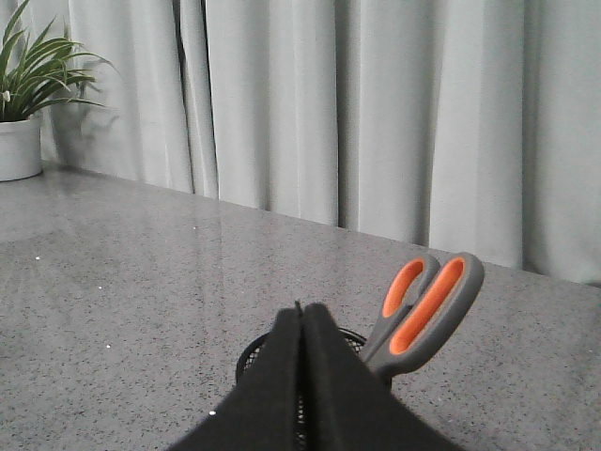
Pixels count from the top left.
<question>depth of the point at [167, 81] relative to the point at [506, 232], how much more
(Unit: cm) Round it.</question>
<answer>25cm.</answer>
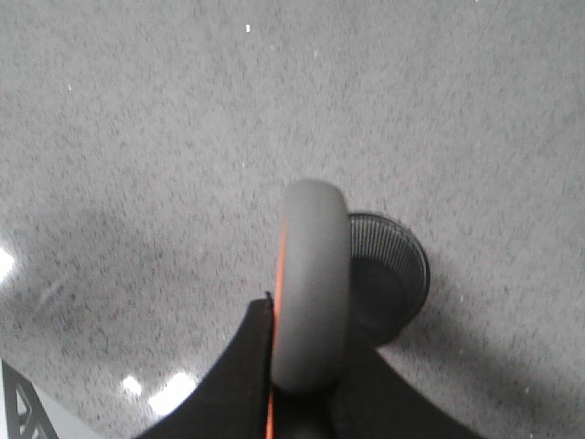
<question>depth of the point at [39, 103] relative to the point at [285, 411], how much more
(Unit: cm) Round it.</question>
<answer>45cm.</answer>
